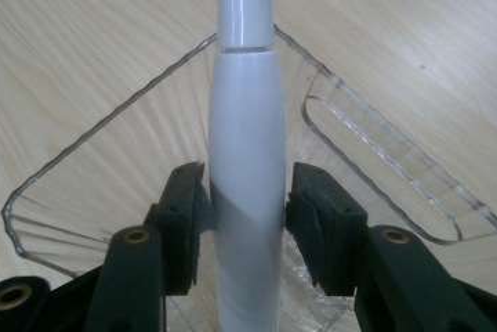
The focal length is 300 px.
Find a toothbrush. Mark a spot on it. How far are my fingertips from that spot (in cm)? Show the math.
Where the fingertips would meet: at (242, 183), depth ~ 11.2 cm
Toothbrush: at (246, 105), depth ~ 7.6 cm
Forward = object depth - fingertip depth = 7.6 - 11.2 = -3.6 cm
Right of the fingertips ~ -0.2 cm
Down from the fingertips ~ -2.2 cm
Total distance = sqrt(forward**2 + right**2 + down**2) = sqrt((-3.6)**2 + (-0.2)**2 + (-2.2)**2) = 4.2 cm
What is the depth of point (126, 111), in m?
0.208
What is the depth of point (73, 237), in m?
0.179
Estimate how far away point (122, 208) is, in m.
0.184
